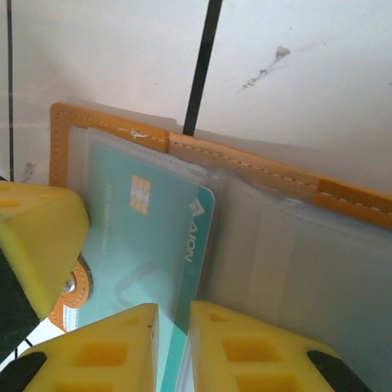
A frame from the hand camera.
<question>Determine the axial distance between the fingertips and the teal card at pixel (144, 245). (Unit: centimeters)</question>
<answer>Estimated 1.9 centimeters.</answer>
